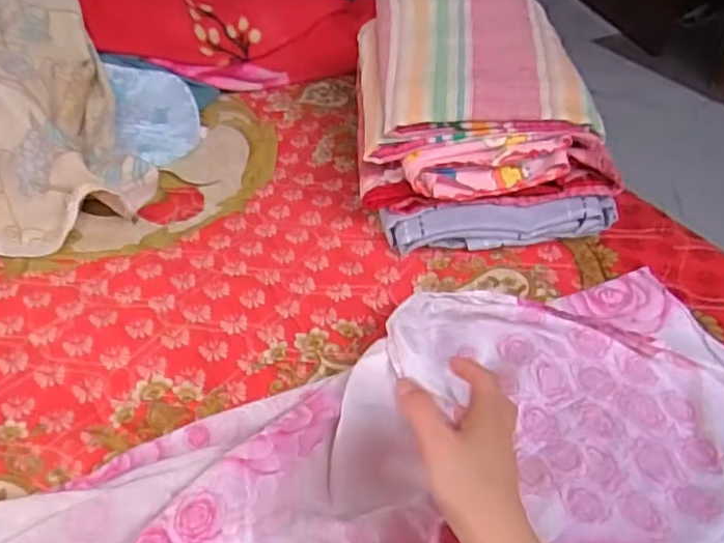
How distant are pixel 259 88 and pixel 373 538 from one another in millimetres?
959

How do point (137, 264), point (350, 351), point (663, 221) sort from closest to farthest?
point (350, 351), point (137, 264), point (663, 221)

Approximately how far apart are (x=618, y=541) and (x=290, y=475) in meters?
0.268

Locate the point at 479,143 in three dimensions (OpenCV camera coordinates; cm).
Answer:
(13.9, -15.1, 77.3)

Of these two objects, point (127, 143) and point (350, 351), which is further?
point (127, 143)

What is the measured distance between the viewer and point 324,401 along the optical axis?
58.5 centimetres

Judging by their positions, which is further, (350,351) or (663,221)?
(663,221)

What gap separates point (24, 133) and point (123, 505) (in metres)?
0.589

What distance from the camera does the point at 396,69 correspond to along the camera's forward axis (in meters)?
0.823

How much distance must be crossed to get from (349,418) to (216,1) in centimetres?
103.6

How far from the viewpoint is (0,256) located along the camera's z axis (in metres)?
0.797

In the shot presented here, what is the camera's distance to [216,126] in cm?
111.3

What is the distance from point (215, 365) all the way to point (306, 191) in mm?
387

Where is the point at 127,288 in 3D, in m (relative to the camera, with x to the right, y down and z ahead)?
(-0.288, 0.021, 0.764)

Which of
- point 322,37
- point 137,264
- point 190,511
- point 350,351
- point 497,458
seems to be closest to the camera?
point 497,458

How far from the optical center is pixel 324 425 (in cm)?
56.0

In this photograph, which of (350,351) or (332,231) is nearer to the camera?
(350,351)

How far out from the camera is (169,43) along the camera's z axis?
119.0cm

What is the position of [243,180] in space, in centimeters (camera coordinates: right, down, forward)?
(-18.7, -14.2, 99.6)

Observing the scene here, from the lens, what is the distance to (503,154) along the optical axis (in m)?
0.779

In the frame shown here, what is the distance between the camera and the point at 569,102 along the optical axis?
2.556 ft

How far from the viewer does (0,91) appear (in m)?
0.828

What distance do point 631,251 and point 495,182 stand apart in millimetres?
208
